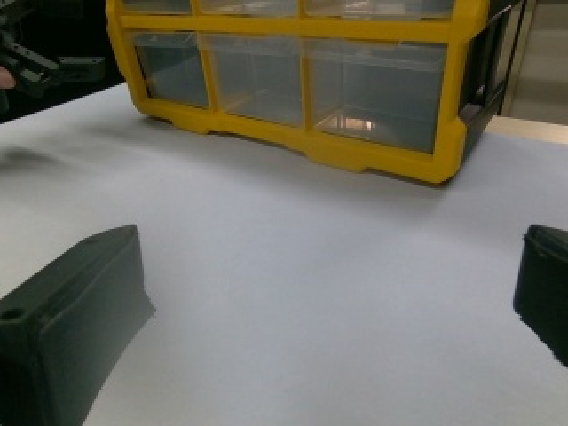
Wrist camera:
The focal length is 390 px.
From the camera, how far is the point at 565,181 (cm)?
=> 29.4 cm
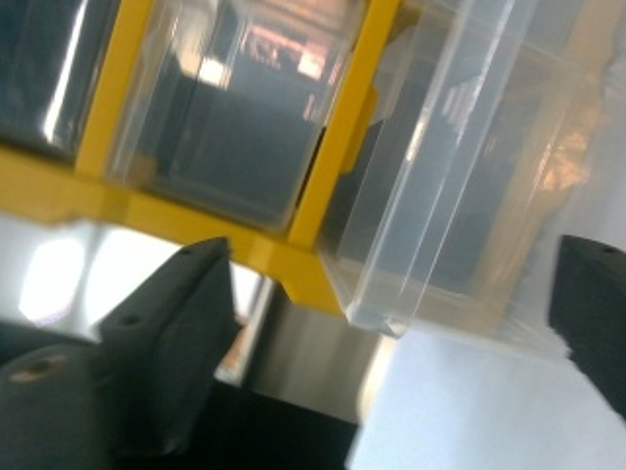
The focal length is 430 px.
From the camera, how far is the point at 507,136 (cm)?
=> 19.9 cm
